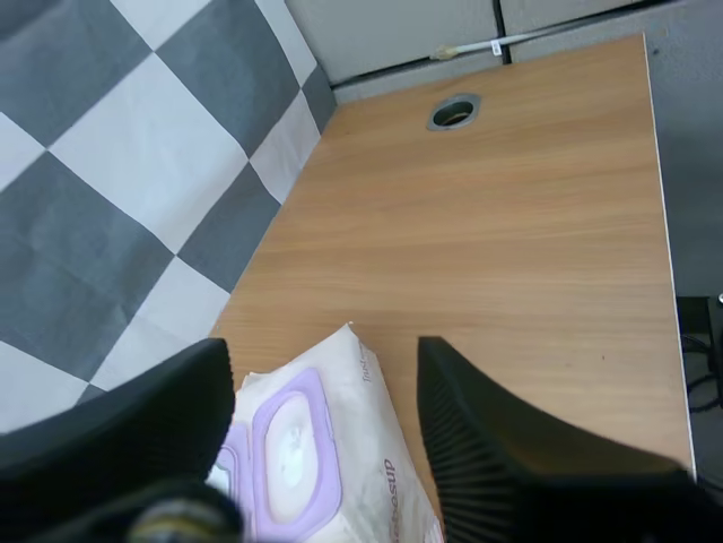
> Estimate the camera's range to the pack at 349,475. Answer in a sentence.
In this image, the depth of the pack at 349,475 is roughly 247mm.
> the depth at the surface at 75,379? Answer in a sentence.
The surface at 75,379 appears at a camera distance of 397mm.
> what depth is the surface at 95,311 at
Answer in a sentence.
The camera's distance to the surface at 95,311 comes out to 418mm.
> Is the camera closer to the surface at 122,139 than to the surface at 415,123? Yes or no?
Yes
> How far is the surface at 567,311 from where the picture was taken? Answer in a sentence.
The surface at 567,311 is at a depth of 348mm.
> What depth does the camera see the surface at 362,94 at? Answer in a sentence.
The surface at 362,94 appears at a camera distance of 718mm.
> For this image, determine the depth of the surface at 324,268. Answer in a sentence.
The camera is separated from the surface at 324,268 by 492mm.
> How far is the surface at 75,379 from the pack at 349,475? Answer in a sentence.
The estimated distance from the pack at 349,475 to the surface at 75,379 is 298mm.
